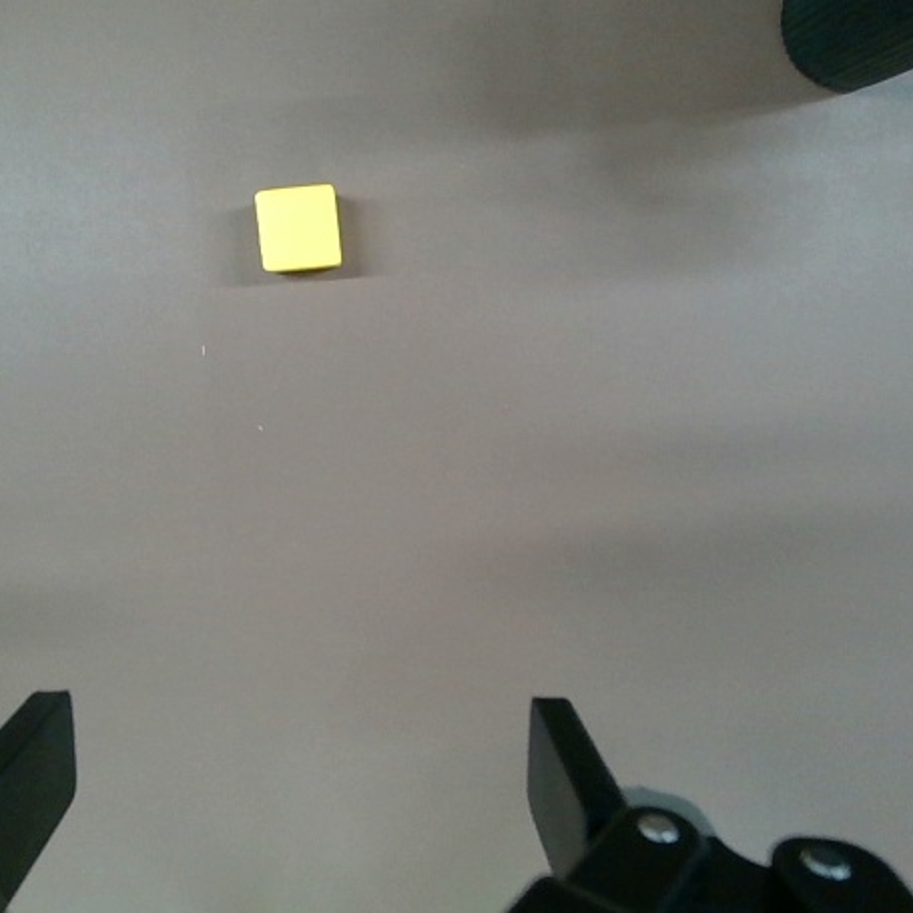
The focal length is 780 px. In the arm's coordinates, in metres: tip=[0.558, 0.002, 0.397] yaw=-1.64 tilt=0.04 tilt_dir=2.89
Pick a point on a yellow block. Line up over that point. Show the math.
Yellow block: at (299, 231)
Where the gripper would land: (343, 433)
Offset right in the image ≈ -0.024 m
Offset up in the image ≈ 0.137 m
Image right, in the arm's axes = (cos(yaw), sin(yaw)) = (cos(-1.64), sin(-1.64)) = (-0.069, -0.998)
Image up, in the arm's axes = (-sin(yaw), cos(yaw)) = (0.998, -0.069)
Move = offset right × image right + offset up × image up = -0.024 × (-0.069, -0.998) + 0.137 × (0.998, -0.069) = (0.138, 0.014) m
Goal = tip + move = (0.558, 0.002) + (0.138, 0.014) = (0.696, 0.016) m
Distance to move = √(0.138² + 0.014²) = 0.139 m
Lined up before the move (within 0.02 m)? 0.139 ≥ 0.02, so no
